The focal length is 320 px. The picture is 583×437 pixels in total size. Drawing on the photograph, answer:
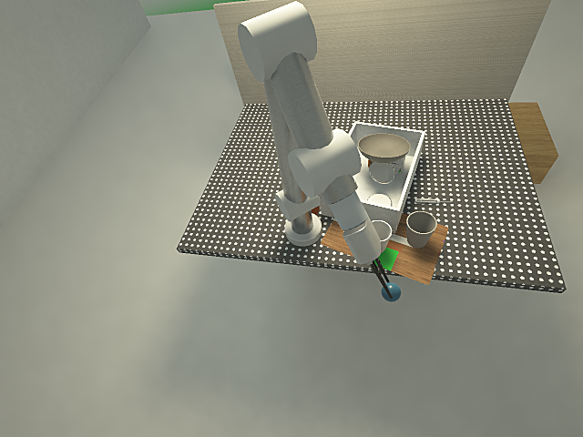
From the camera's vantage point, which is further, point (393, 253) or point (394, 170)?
point (394, 170)

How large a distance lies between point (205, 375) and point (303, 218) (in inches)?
46.94

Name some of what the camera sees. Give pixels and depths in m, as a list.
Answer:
- ball (393, 291): 0.643 m
- bowl (383, 147): 1.175 m
- cup (421, 226): 1.011 m

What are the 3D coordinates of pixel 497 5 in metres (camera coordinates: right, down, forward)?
(0.714, -0.739, 1.115)

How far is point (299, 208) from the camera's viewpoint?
37.05 inches

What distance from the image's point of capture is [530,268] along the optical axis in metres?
0.92

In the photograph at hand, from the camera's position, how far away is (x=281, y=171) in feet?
2.71

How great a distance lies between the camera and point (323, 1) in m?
1.21

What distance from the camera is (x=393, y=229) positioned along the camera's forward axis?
1039 mm

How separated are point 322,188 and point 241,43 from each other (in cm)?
29.1

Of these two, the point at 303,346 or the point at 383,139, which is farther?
the point at 303,346

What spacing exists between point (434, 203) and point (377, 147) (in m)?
0.29

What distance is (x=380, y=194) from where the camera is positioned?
1.11 m

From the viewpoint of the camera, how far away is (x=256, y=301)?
6.272 ft

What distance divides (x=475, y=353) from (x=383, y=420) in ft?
1.80

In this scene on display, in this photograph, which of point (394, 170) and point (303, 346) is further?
point (303, 346)

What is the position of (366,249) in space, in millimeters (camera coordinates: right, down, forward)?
(138, 58, 590)

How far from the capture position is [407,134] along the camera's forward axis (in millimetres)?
1177
